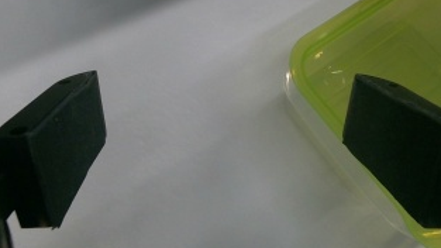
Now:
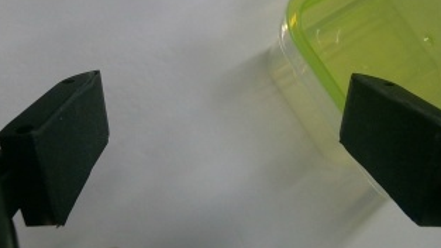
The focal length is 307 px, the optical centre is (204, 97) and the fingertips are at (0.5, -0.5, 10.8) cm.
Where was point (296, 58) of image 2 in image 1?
[303, 104]
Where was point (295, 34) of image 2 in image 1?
[299, 81]
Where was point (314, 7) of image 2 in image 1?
[319, 53]
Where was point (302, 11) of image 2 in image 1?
[304, 59]
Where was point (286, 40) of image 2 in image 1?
[291, 86]
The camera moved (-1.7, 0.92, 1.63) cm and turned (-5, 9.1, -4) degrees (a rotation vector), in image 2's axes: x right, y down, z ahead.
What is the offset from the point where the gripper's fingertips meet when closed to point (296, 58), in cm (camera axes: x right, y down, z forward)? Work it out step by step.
Same point in image 1: (303, 104)
Lens distortion: small
With the camera's turn undone = (303, 104) rotated by (5, -9.1, 4) degrees = (252, 82)
Disparity in x = 252 - 296 = -44 px
Pixels from centre = 252 - 204 = 48 px
Depth = (focal length * move right - pixels from centre * move ahead) / disparity = (307 * (-1.7) - 48 * 1.63) / (-44) = (-521.9 - 78.24) / (-44) = -600.14 / (-44) = 13.6 cm
Right of the camera = (x - centre x) * depth / focal length = (296 - 204) * 13.6 / 307 = 4.1 cm
Down from the camera = (y - centre y) * depth / focal length = (58 - 97) * 13.6 / 307 = -1.7 cm
Offset = (right, down, depth) - fingertips = (4.1, -1.7, 13.6) - (0.5, -0.5, 10.8) = (3.6, -1.2, 2.8) cm
Between the fingers? no
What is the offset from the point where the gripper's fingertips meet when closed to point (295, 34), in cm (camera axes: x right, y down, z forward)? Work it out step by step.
Same point in image 1: (299, 81)
Lens distortion: small
With the camera's turn undone = (299, 81) rotated by (5, -9.1, 4) degrees = (250, 60)
Disparity in x = 250 - 295 = -45 px
Pixels from centre = 250 - 204 = 46 px
Depth = (focal length * move right - pixels from centre * move ahead) / disparity = (307 * (-1.7) - 46 * 1.63) / (-45) = (-521.9 - 74.98) / (-45) = -596.88 / (-45) = 13.3 cm
Right of the camera = (x - centre x) * depth / focal length = (295 - 204) * 13.3 / 307 = 3.9 cm
Down from the camera = (y - centre y) * depth / focal length = (34 - 97) * 13.3 / 307 = -2.7 cm
Offset = (right, down, depth) - fingertips = (3.9, -2.7, 13.3) - (0.5, -0.5, 10.8) = (3.4, -2.2, 2.5) cm
Between the fingers? no
